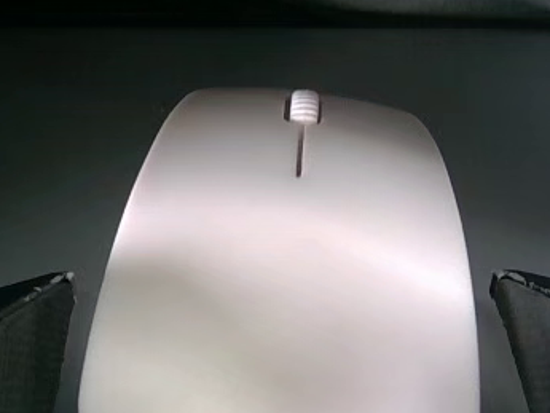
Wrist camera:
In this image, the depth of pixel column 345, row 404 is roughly 3 inches.
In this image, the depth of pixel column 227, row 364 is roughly 3 inches.
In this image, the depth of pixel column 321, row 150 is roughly 4 inches.
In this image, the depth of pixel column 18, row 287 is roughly 3 inches.
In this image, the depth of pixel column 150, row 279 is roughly 4 inches.
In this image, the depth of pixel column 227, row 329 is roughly 3 inches.
